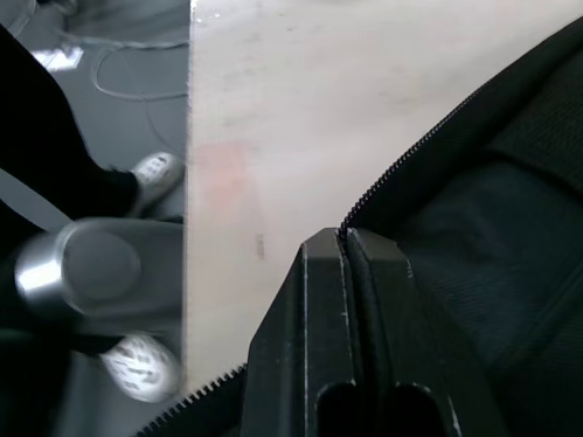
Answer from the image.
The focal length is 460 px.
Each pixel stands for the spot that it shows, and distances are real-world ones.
spatial distance the spot at pixel (407, 226) to the spot at pixel (230, 46): 15.9 cm
the spot at pixel (525, 361) range from camera: 8.4 cm
measured depth of the spot at pixel (407, 226): 11.4 cm
less depth (the spot at pixel (266, 158) vs the spot at pixel (407, 270)): The spot at pixel (407, 270)
camera proximity the spot at pixel (230, 46) vs the spot at pixel (284, 192): The spot at pixel (284, 192)
